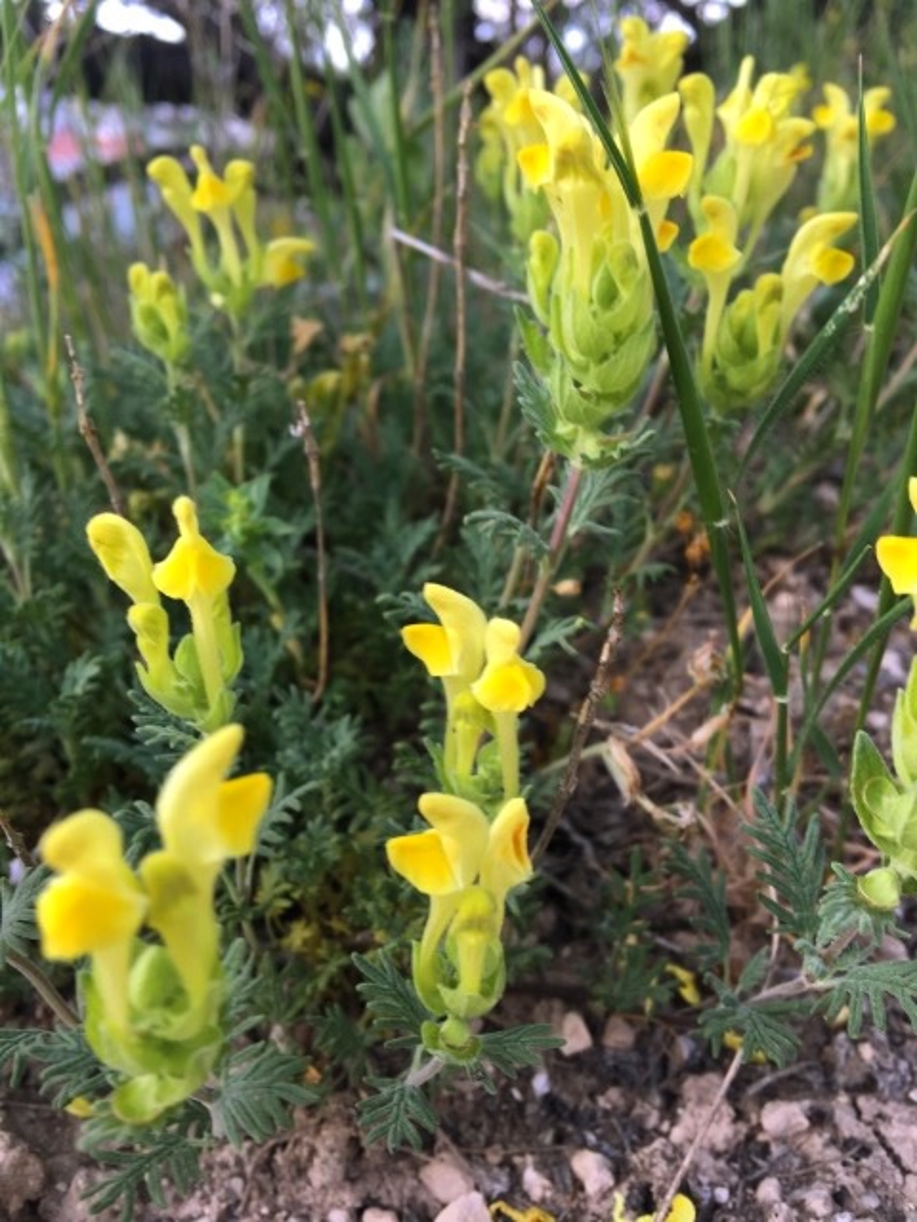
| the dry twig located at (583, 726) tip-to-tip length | 38 millimetres. |
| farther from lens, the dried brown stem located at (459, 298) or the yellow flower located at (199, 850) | The dried brown stem. |
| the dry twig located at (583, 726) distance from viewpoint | 239 millimetres. |
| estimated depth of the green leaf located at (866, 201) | 252 millimetres. |
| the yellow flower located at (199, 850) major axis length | 30 millimetres. |
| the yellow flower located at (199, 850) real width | 9 millimetres. |
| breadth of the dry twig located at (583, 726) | 2 millimetres. |
